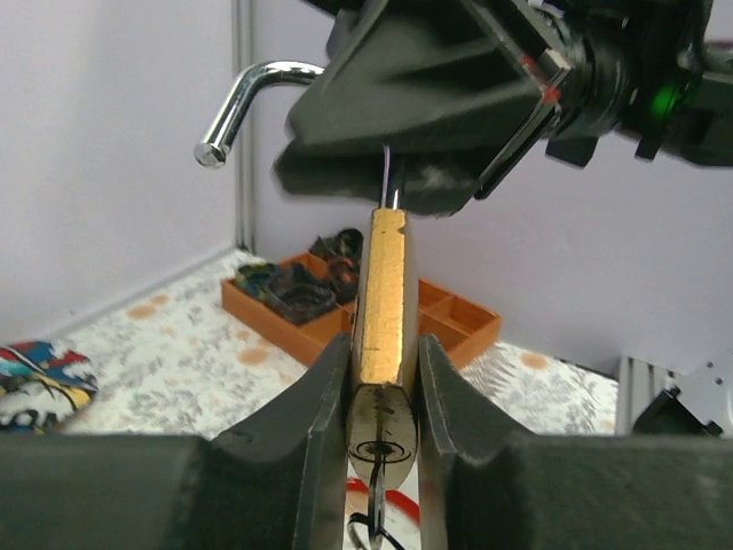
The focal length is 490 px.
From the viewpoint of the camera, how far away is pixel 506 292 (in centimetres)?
81.3

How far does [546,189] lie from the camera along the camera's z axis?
0.725 m

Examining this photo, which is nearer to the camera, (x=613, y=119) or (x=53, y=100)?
(x=613, y=119)

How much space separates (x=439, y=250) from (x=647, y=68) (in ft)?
2.007

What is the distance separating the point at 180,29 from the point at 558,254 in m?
0.666

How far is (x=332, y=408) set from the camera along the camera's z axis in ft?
0.304

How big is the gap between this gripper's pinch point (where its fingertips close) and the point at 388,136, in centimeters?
6.0

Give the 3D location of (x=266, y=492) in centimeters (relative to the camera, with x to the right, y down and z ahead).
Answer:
(-1.0, 2.2, 5.1)

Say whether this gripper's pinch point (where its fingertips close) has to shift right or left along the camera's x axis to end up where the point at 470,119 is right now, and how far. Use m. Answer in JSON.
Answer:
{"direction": "right", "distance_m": 0.025}

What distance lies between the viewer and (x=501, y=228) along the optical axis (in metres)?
0.778

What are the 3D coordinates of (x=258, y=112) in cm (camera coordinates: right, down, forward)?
(-19.3, -29.2, 90.1)

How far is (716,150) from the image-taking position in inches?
9.28

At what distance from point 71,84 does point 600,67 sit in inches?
25.51

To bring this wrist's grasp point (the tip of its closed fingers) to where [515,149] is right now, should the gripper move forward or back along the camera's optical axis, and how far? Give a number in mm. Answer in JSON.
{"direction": "forward", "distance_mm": 25}

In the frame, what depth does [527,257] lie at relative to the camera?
774mm

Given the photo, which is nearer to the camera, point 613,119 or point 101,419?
point 613,119

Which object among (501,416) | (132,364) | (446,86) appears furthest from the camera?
(132,364)

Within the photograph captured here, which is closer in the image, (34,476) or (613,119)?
(34,476)

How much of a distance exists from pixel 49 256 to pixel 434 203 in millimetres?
660

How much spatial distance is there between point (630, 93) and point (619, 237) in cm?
53.0

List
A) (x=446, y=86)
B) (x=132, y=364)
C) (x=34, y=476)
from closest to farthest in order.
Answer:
1. (x=34, y=476)
2. (x=446, y=86)
3. (x=132, y=364)

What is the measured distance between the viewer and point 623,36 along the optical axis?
228mm

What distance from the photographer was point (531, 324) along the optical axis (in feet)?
2.664

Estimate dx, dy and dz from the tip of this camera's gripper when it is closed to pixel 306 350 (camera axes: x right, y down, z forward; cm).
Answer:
(-8.5, 8.0, 51.1)

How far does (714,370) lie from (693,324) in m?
0.334

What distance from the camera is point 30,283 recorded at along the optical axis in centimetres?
65.7

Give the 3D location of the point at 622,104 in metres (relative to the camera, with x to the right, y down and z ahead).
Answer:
(0.124, -0.082, 0.231)
